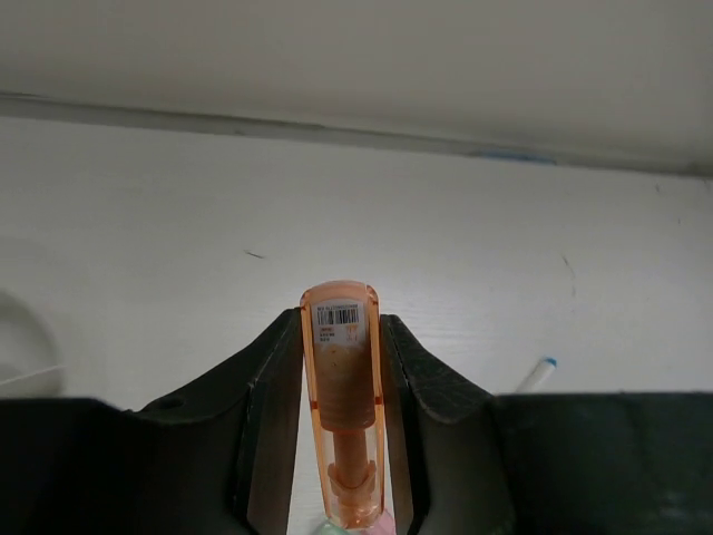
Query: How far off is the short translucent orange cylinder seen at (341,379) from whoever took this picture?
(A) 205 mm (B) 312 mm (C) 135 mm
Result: (C)
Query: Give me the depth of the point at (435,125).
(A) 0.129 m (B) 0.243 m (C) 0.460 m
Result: (C)
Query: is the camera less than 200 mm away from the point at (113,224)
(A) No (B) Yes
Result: (A)
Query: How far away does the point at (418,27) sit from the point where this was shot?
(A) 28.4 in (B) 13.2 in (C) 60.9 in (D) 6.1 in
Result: (B)
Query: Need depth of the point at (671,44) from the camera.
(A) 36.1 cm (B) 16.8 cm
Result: (A)
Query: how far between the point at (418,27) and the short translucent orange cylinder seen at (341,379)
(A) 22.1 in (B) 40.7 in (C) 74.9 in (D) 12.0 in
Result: (D)
